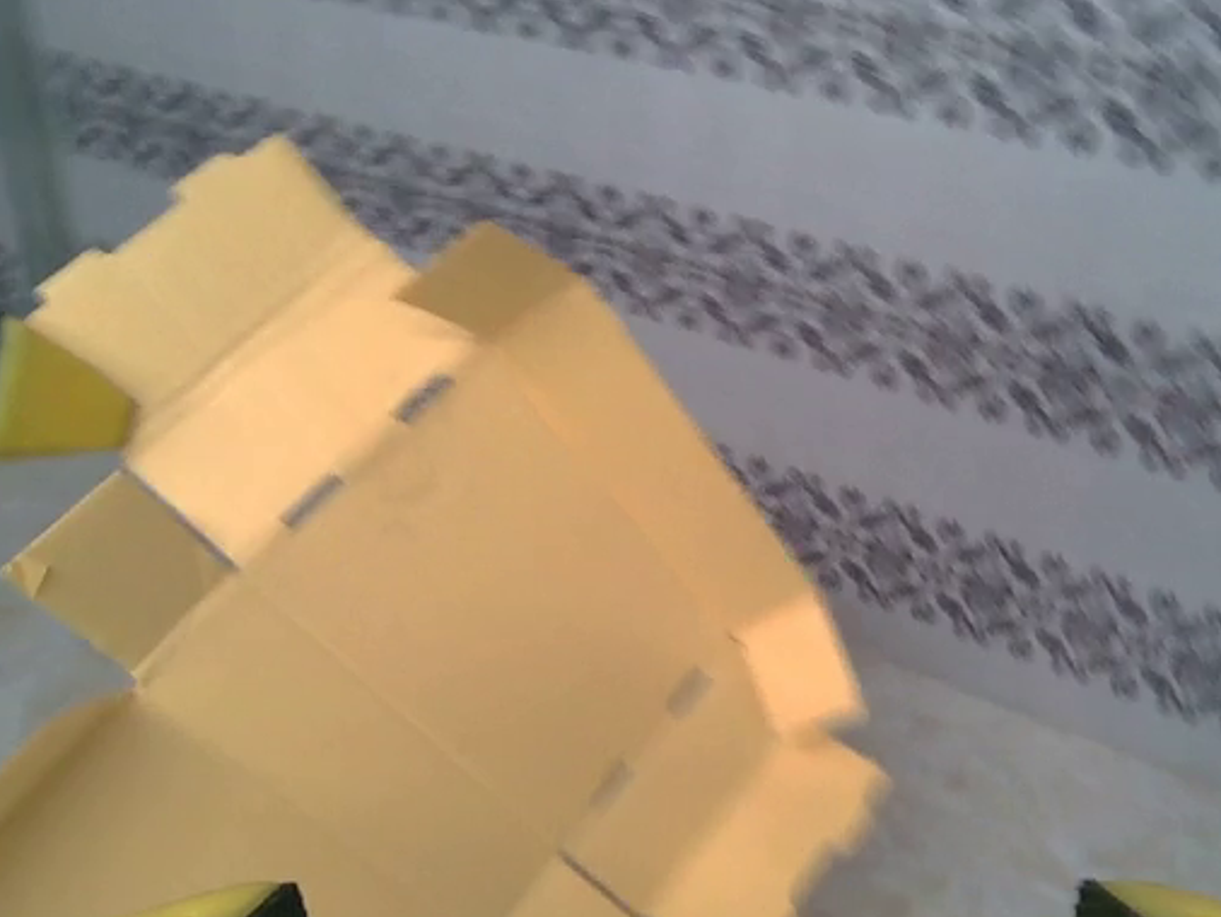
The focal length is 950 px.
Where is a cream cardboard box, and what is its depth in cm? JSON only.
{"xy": [491, 676], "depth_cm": 30.4}
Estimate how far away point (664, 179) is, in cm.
52.3
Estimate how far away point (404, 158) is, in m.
0.589
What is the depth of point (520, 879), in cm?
31.0
